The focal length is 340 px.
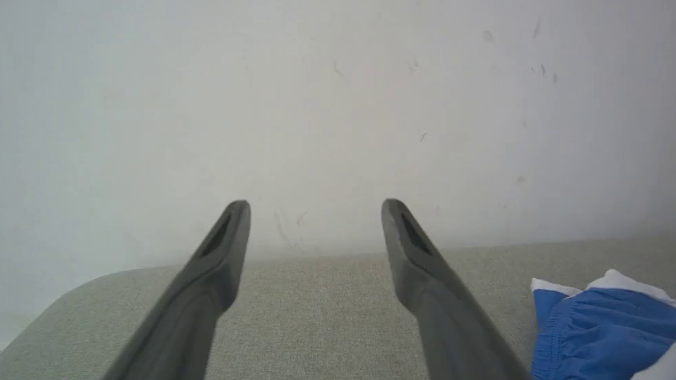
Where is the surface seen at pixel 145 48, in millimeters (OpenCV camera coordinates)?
(-254, -186, 418)

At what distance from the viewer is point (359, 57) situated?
427 mm

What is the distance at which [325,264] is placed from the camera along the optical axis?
438 millimetres

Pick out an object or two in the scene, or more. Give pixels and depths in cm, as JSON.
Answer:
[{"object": "shorts", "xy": [618, 347], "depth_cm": 22.6}]

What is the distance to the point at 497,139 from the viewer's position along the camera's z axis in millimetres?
492

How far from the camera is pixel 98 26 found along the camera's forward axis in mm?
403

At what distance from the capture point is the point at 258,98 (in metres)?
0.454

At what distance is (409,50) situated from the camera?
42.3 centimetres

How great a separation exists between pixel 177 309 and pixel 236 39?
0.421 m

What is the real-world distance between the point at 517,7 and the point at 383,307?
39.1 cm

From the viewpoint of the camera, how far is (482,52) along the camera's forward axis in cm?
42.6

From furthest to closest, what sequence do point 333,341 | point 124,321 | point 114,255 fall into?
point 114,255
point 124,321
point 333,341

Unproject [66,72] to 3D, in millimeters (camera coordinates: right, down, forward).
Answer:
(-375, -161, 431)

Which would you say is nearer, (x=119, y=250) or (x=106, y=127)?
(x=106, y=127)

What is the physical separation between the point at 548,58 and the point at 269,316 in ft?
1.543

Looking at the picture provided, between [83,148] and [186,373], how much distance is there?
0.565 meters

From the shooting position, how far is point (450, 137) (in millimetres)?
488

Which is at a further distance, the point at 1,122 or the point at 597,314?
the point at 1,122
